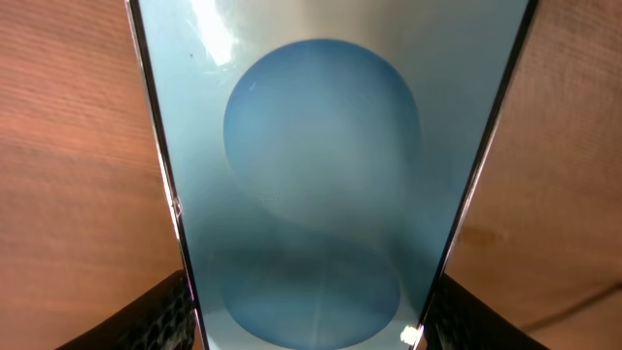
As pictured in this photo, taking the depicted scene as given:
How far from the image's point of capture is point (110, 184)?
0.14 meters

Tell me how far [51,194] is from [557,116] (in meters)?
0.23

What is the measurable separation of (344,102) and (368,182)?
2.0 cm

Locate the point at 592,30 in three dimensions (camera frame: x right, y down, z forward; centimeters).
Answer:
(9.9, -5.1, 11.0)

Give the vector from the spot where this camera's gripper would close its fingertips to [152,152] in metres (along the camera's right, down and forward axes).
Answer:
(-0.067, -0.044, 0.038)

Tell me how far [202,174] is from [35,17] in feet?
0.26

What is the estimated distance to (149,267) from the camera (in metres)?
0.19

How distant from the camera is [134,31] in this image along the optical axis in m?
0.10

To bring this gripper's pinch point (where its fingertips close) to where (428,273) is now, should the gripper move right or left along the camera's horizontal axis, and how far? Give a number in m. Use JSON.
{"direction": "right", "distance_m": 0.033}

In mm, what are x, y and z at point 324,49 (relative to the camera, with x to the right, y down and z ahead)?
(2, -26, 64)

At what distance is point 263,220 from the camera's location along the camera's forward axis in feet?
0.27

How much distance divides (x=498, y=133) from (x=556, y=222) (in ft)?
0.29

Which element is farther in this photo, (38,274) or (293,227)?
(38,274)

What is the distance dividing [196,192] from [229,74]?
0.099ft

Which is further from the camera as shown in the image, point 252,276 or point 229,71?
point 252,276

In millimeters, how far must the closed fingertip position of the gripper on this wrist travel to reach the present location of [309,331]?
16

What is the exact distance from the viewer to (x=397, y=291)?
0.09 metres

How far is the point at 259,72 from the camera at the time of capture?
6.6 centimetres

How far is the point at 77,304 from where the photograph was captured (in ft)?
0.70

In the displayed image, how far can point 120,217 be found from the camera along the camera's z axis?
0.16 meters

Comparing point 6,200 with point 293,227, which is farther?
point 6,200

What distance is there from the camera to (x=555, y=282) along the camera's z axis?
233 millimetres

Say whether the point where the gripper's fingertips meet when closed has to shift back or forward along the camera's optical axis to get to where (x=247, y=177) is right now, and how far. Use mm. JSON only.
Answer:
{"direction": "back", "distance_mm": 19}

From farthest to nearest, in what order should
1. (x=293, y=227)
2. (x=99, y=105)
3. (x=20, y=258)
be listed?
1. (x=20, y=258)
2. (x=99, y=105)
3. (x=293, y=227)

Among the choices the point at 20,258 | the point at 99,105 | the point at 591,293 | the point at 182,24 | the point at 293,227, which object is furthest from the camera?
the point at 591,293

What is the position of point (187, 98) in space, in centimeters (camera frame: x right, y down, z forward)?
(-2.7, -1.7, 6.8)

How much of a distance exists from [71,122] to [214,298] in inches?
3.60
